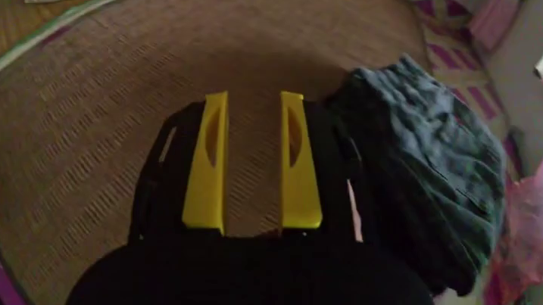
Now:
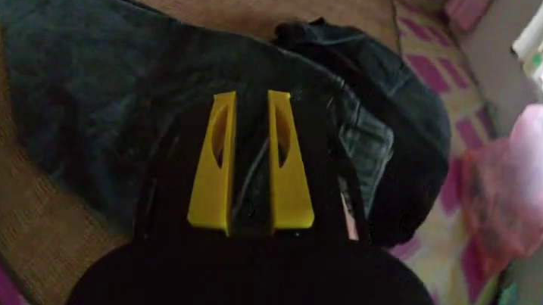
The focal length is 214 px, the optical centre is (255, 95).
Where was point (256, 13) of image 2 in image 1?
[295, 64]
